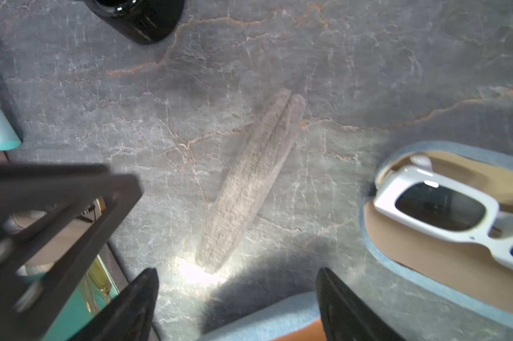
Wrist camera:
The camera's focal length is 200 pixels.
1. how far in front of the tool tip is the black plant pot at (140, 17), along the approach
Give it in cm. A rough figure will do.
15 cm
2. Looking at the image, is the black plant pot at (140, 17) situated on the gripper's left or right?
left
